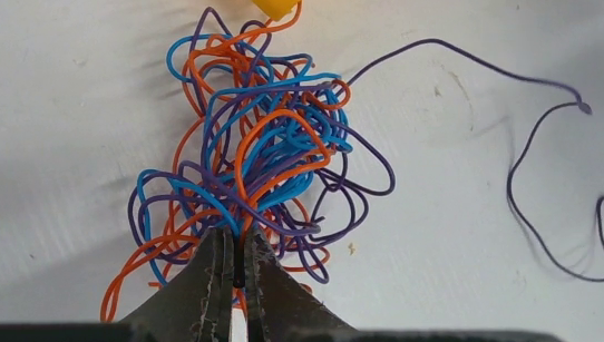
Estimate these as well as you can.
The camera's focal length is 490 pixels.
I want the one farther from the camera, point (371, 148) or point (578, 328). Point (578, 328)
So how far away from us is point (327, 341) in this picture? Approximately 3.3 centimetres
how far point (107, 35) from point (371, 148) Approximately 14.1 centimetres
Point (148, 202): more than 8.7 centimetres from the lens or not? Yes
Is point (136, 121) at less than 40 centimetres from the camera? Yes
